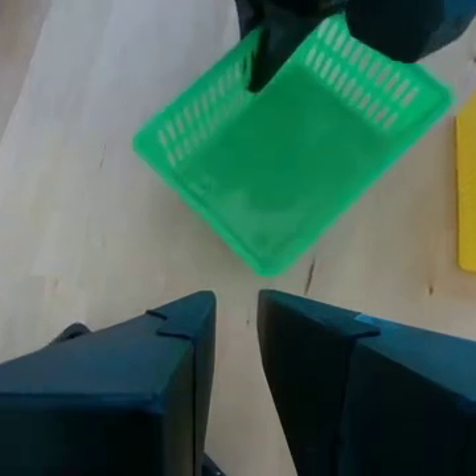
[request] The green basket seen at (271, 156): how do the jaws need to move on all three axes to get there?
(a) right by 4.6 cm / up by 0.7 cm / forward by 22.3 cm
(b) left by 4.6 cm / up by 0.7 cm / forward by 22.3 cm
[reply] (a) right by 4.6 cm / up by 0.7 cm / forward by 22.3 cm
